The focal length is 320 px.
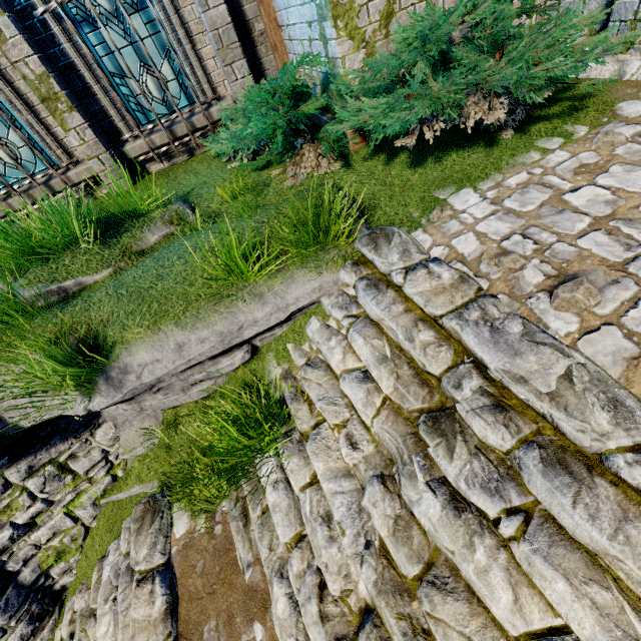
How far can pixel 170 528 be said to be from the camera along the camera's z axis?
4.09m

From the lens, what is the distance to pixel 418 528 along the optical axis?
241 centimetres

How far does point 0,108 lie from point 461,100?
23.5 ft

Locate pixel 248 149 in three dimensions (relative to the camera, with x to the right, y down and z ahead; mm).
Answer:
(-1209, -2883, 5410)

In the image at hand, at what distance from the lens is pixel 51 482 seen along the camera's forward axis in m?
4.61

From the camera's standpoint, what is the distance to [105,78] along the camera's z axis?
5.45 m

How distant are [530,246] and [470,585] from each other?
253 cm

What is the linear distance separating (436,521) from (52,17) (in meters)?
8.27

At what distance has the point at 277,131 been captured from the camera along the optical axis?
14.6 ft

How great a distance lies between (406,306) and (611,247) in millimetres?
1581

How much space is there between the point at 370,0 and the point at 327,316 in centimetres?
373

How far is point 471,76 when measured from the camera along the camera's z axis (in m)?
2.92

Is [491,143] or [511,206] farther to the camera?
[491,143]

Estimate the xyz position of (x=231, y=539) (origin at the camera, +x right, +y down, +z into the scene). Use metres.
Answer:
(-1.01, 2.49, 3.64)

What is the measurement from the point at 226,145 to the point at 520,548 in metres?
6.03

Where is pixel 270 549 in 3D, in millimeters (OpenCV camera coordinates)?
(-508, 2347, 3287)

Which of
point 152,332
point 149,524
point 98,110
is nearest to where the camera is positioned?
point 152,332

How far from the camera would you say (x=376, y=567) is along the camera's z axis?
245cm

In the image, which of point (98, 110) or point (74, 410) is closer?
point (74, 410)

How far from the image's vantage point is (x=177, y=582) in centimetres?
367

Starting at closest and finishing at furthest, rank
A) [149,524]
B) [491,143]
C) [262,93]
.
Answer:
[491,143] → [149,524] → [262,93]

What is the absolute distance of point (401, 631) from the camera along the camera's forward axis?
2182 mm

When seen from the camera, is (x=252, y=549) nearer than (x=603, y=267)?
No
